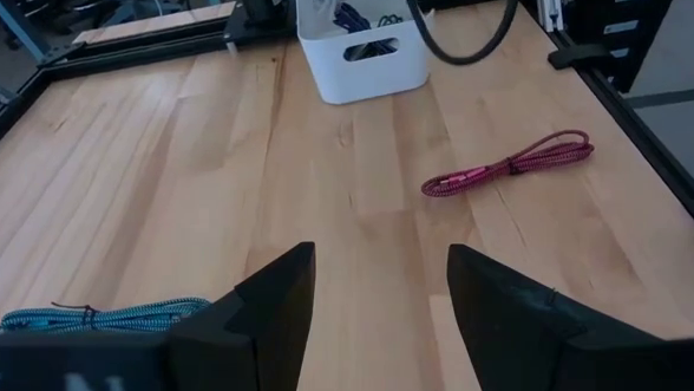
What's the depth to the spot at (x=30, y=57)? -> It's 316.8 cm away.
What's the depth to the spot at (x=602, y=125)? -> It's 34.2 cm away.
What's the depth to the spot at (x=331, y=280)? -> It's 28.7 cm away.
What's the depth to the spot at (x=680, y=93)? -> It's 150.6 cm away.
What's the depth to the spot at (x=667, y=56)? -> It's 167.5 cm away.
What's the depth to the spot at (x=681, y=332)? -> It's 22.1 cm away.
